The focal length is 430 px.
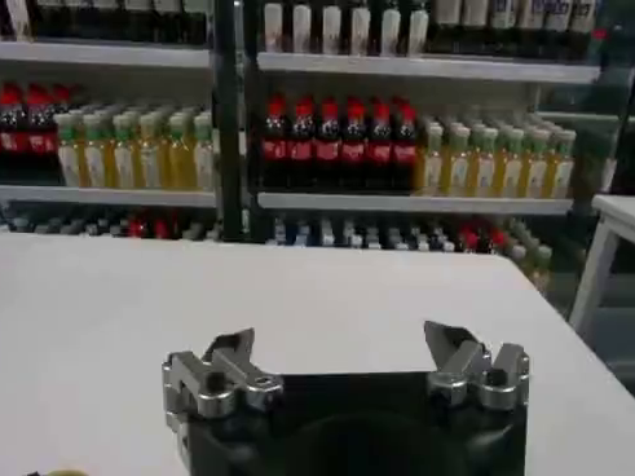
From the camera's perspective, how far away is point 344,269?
62.2 centimetres

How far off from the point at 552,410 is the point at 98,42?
1252 millimetres

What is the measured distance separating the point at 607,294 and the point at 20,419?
2.387 meters

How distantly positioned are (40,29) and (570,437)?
1.381 meters

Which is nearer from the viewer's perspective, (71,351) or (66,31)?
(71,351)

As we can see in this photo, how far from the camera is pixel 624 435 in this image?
1.121 ft

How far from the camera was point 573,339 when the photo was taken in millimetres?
470

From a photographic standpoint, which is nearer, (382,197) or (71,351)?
(71,351)

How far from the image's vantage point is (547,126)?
120.8 centimetres

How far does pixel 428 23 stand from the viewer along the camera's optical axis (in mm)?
1100

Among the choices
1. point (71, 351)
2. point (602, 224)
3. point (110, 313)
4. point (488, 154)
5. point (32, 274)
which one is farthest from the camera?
point (488, 154)

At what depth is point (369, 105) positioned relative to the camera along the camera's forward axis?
4.148 feet

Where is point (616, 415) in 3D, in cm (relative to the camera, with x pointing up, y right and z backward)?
(-15.7, 26.4, -36.2)

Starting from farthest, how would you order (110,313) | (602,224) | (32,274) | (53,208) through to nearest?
(53,208) > (602,224) > (32,274) > (110,313)

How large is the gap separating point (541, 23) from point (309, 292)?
39.53 inches

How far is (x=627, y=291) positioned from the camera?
2067mm

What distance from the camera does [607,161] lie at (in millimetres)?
1073

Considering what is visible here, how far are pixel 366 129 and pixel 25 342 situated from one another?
3.111ft

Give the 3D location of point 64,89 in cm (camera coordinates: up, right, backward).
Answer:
(43.5, -74.5, -128.5)

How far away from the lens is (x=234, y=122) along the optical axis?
103.7 centimetres

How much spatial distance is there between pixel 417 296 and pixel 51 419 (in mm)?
408

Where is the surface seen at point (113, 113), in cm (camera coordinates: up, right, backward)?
(34.8, -57.0, -121.6)

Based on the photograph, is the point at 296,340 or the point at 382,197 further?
the point at 382,197
